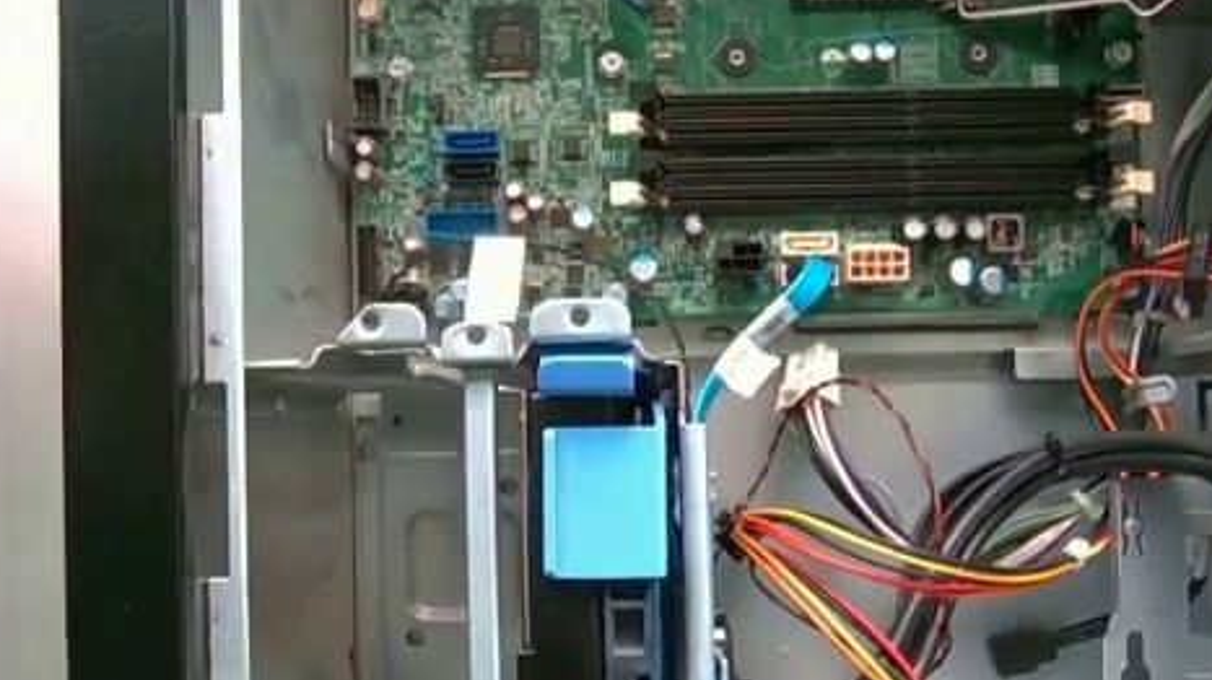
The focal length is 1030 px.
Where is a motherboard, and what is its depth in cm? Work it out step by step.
Location: (665, 40)
Endpoints: (351, 44), (1138, 44)
Size in the image = 1138 - 351 = 787 px
Actual size ≈ 24.3 cm
Distance from the camera = focal length × actual size / size in the image = 1030 × 24.3 / 787 = 31.8 cm
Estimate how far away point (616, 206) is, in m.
0.303
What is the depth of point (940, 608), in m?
0.270
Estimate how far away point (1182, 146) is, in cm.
30.7
